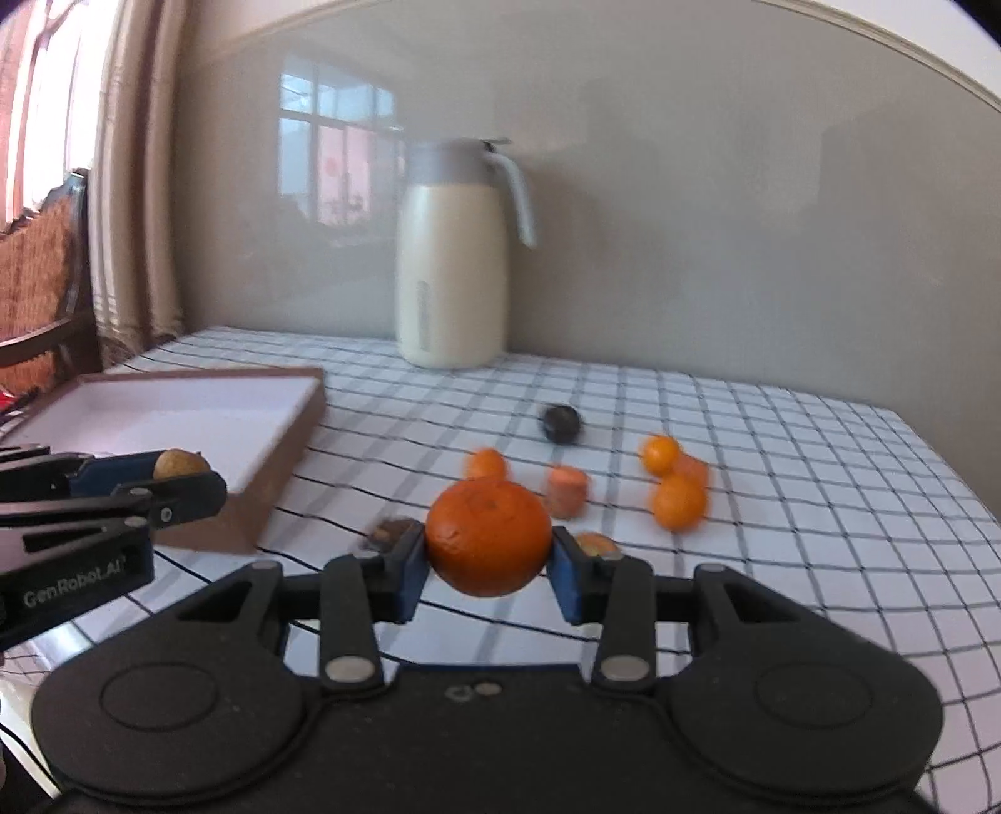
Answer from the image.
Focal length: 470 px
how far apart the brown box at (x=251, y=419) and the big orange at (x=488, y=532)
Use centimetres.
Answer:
Close to 36.4 cm.
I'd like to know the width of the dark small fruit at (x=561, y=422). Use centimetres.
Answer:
Maybe 3.4 cm.
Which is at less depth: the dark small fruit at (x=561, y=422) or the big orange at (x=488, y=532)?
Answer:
That would be the big orange.
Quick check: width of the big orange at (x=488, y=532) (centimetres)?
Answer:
Maybe 3.5 cm.
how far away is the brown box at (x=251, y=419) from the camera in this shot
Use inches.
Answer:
It's roughly 16.0 in from the lens.
